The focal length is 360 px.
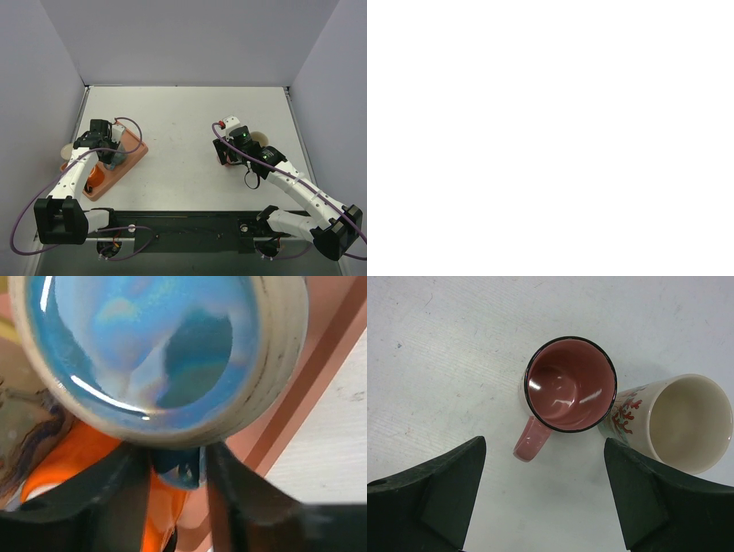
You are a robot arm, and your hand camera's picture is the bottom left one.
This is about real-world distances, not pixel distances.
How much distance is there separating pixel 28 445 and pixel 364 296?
7.25 inches

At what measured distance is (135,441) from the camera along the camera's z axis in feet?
0.38

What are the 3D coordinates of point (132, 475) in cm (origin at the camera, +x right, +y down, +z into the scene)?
(-1.5, 1.8, 10.5)

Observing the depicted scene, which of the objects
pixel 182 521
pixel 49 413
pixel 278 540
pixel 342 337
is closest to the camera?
pixel 278 540

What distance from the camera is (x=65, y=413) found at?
223 mm

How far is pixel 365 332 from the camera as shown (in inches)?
7.79

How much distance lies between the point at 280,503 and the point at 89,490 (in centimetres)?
4.4

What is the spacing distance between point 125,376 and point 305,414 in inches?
4.91

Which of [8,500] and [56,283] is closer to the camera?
[56,283]

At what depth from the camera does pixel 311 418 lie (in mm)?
234

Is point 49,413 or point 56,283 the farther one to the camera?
point 49,413

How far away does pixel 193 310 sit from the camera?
0.09 m

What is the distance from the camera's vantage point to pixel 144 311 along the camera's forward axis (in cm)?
9.4

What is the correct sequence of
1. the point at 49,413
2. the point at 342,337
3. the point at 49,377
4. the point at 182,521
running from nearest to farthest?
the point at 49,377 < the point at 342,337 < the point at 49,413 < the point at 182,521

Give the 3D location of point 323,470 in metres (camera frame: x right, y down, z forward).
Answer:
(0.098, 0.040, 0.252)

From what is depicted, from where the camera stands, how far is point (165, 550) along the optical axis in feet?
0.85

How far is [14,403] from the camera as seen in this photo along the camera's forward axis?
0.19 m

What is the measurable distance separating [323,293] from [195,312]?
4.69 inches

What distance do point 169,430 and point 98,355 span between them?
30 mm

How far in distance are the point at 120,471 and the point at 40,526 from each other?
5.4cm

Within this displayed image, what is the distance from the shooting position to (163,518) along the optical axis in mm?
189

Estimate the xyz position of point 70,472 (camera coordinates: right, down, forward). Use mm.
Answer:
(-55, 28, 178)

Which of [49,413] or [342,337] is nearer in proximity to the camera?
[342,337]
